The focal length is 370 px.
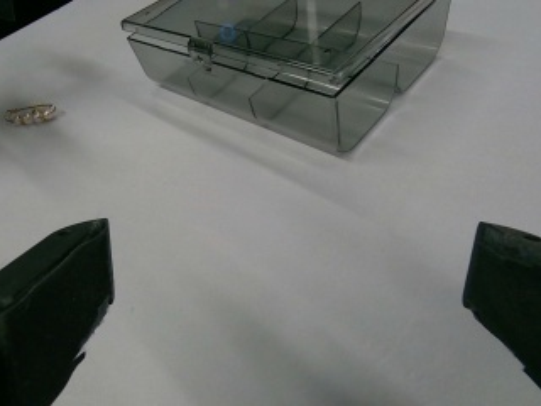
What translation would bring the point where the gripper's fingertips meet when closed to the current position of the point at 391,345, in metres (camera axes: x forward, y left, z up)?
(0.033, -0.045, -0.047)

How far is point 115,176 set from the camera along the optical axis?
0.789 ft

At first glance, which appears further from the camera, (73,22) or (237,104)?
(73,22)

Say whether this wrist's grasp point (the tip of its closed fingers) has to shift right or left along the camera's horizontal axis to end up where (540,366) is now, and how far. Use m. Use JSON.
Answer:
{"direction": "right", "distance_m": 0.047}

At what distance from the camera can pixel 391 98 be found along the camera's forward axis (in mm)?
222

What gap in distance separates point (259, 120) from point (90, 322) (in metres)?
0.18

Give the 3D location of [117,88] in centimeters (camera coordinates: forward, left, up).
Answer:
(31.2, 13.4, 10.0)

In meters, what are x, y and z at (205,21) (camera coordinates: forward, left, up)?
(0.308, 0.056, 0.154)

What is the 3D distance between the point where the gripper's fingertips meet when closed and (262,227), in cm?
8.0

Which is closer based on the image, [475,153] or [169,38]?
[475,153]

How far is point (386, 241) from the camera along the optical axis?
0.17 metres

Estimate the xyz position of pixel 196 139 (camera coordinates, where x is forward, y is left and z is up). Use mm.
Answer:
(247, 50, 43)

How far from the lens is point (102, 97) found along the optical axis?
30.9cm

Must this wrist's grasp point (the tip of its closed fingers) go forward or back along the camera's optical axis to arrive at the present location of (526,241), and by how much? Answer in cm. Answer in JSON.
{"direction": "back", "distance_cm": 3.9}

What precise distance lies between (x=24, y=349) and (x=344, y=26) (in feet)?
0.88

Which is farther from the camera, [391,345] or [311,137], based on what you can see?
[311,137]

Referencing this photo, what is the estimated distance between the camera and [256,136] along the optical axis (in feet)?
0.78

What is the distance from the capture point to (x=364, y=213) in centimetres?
18.5

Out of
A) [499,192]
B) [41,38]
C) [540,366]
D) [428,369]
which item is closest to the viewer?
[540,366]

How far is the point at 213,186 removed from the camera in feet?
0.71

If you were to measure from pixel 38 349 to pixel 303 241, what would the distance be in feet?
0.44

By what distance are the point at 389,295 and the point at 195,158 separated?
5.63 inches

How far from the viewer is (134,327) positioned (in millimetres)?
171

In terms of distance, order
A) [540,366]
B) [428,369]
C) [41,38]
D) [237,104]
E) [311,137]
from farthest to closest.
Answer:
[41,38] → [237,104] → [311,137] → [428,369] → [540,366]

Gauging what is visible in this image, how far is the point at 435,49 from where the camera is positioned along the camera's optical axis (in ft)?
0.79

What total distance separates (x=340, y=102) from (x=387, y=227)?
0.06 meters

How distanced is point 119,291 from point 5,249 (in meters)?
0.10
